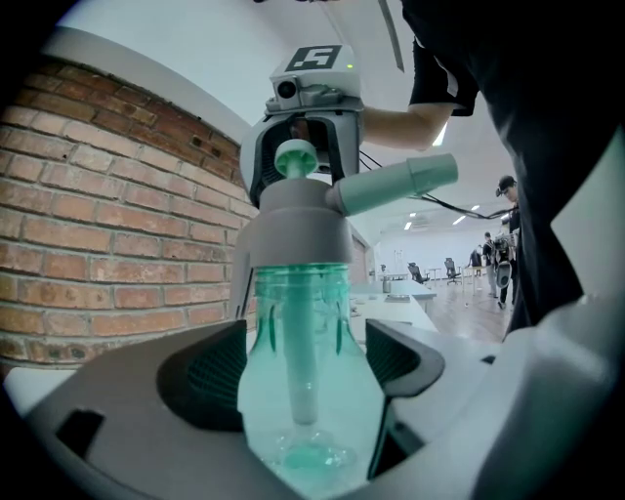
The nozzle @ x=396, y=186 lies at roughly 6.8 cm from the camera.
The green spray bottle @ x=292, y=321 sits 8.7 cm from the camera.
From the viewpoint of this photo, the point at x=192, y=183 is 34.4 cm away.
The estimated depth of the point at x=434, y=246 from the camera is 393.8 cm.
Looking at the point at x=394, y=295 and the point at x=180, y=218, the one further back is the point at x=394, y=295.
